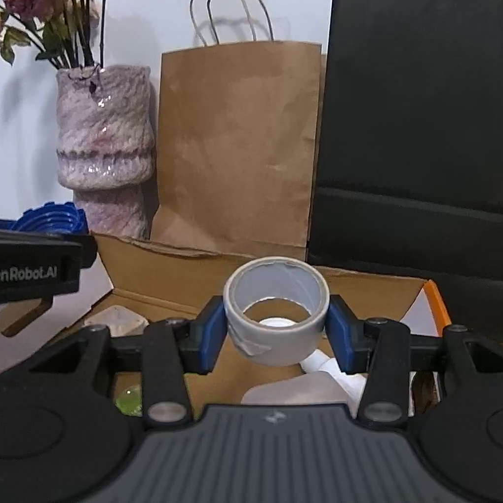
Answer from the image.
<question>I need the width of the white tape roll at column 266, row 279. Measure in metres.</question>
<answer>Around 0.04 metres, I'd say.</answer>
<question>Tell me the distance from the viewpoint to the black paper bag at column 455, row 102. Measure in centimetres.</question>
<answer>28 centimetres from the camera.</answer>
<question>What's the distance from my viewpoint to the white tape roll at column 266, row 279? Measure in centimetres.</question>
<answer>Its depth is about 16 centimetres.</answer>
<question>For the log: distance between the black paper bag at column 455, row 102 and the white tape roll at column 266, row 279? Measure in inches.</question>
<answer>9 inches or so.</answer>
